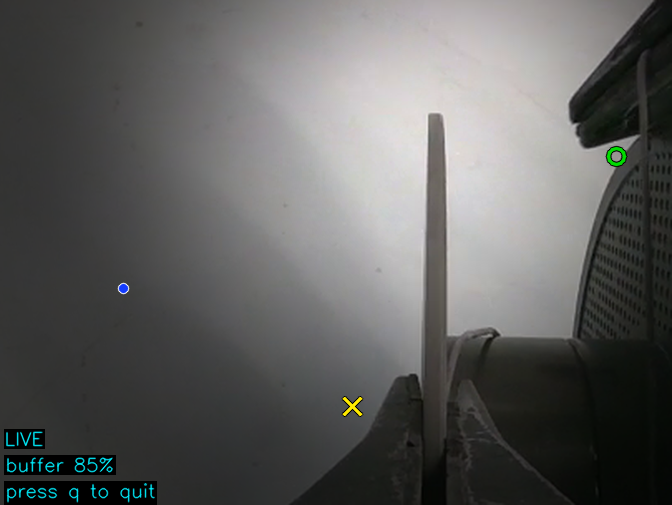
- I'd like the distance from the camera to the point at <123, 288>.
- 407 mm
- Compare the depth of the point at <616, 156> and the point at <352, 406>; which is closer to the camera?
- the point at <352, 406>
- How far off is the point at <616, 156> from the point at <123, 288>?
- 304 mm
